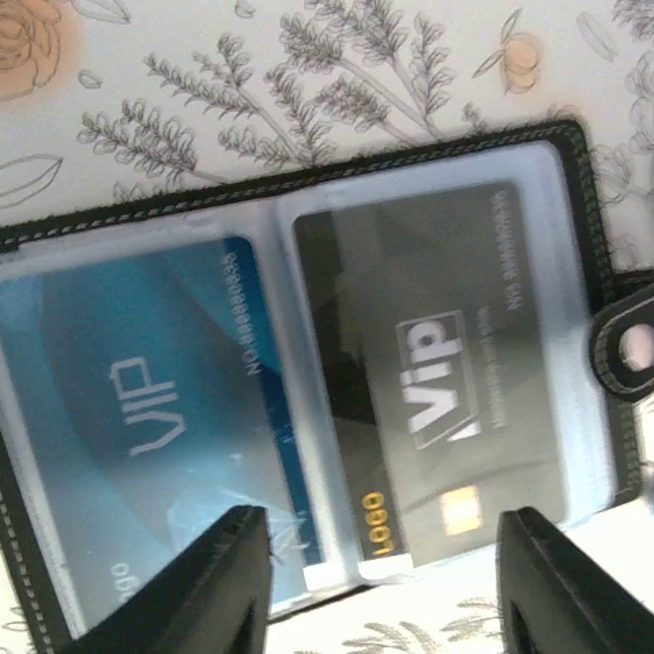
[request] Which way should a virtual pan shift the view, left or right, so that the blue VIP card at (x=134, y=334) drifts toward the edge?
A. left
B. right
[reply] B. right
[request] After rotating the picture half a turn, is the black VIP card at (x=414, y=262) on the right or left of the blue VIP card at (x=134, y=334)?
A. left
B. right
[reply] A. left
